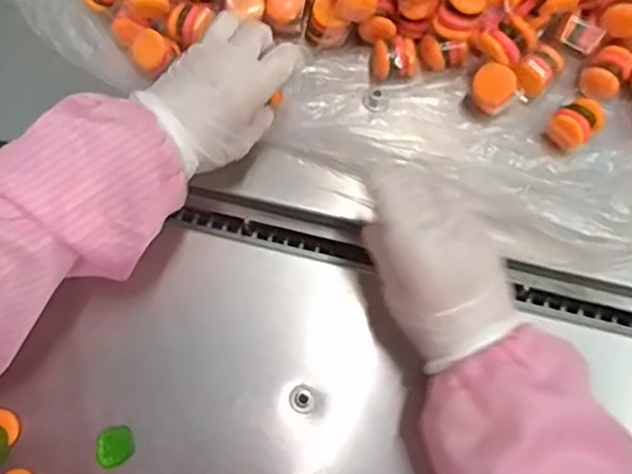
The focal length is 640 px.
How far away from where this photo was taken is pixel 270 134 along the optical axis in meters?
0.461

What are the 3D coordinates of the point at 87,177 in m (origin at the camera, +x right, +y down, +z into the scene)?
(-0.130, -0.034, 0.357)

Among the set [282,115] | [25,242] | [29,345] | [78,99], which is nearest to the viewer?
[25,242]

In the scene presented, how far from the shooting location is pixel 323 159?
1.539 ft

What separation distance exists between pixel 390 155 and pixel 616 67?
17.2 centimetres

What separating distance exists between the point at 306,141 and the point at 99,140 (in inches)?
6.23

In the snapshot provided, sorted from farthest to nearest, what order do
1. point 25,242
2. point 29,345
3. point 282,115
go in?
point 282,115, point 29,345, point 25,242

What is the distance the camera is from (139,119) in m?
0.375

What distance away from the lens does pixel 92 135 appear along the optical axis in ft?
1.187

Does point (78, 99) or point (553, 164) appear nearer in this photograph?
point (78, 99)

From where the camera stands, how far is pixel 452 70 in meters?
0.504

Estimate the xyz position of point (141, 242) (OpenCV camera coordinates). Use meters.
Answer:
(-0.104, 0.004, 0.373)

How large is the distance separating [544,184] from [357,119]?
14.2 cm

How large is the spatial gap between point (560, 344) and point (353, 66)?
0.853 feet

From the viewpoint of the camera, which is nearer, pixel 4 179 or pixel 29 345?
pixel 4 179

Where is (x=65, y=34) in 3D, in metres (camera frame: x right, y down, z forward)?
(-0.192, -0.155, 0.481)

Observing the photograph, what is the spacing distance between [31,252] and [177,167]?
0.099 metres

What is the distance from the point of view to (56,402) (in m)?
0.516

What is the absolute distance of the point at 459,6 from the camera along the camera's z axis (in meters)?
0.468

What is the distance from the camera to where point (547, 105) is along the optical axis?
1.663 ft

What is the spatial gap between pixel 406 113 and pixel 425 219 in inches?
6.08

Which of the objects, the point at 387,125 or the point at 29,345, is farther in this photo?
the point at 387,125

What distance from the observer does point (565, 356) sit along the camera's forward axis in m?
0.362
